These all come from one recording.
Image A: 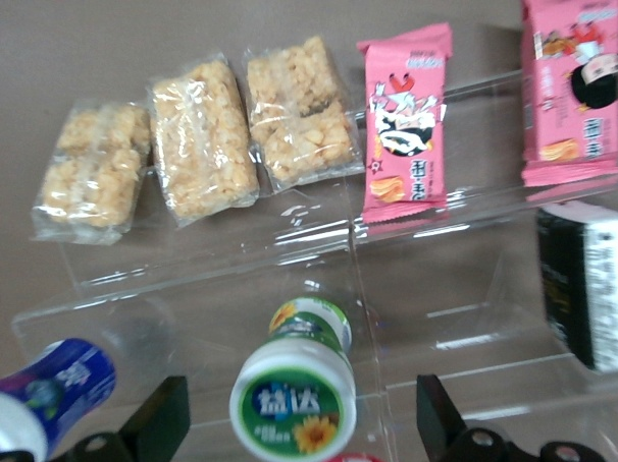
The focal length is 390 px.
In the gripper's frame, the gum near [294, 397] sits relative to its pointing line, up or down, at 1.3 centimeters down.
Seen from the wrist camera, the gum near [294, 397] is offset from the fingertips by 0.6 centimeters to the left.
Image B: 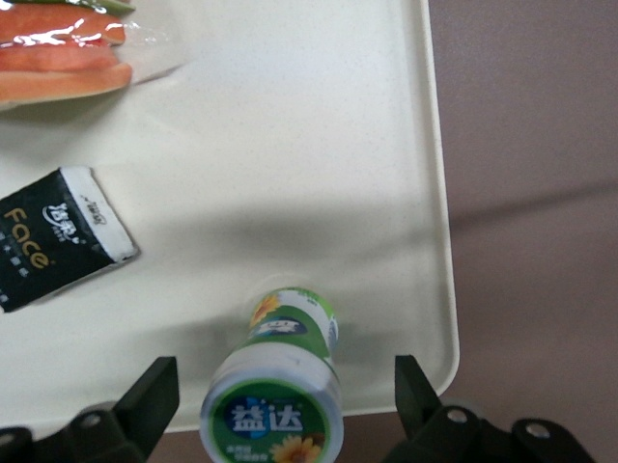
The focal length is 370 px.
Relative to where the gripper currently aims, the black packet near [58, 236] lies 11.9 centimeters to the left and 4.6 centimeters up.
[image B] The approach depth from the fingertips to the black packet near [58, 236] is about 3.7 centimeters.
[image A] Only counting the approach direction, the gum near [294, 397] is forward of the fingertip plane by 0.9 centimeters.
